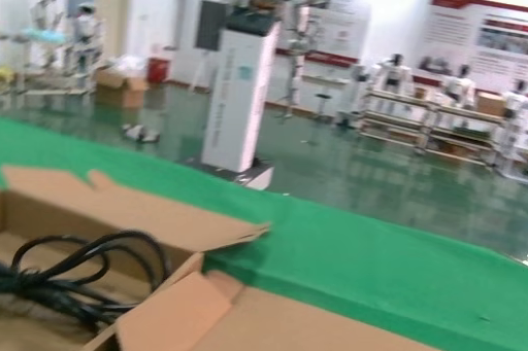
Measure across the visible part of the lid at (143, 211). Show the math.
Real size ≈ 30.6 cm
Edge pixels: (3, 168), (243, 242)
Apparent size = √((243 - 3)² + (242 - 168)²) = 251 px
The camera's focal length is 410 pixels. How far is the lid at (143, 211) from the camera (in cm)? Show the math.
Depth = focal length · real size / apparent size = 410 · 30.6 / 251 = 50.0 cm
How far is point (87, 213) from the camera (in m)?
0.428
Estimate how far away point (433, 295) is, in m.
0.509
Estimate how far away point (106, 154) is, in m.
0.782
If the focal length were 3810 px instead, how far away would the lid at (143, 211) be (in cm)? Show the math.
Depth = focal length · real size / apparent size = 3810 · 30.6 / 251 = 464.5 cm
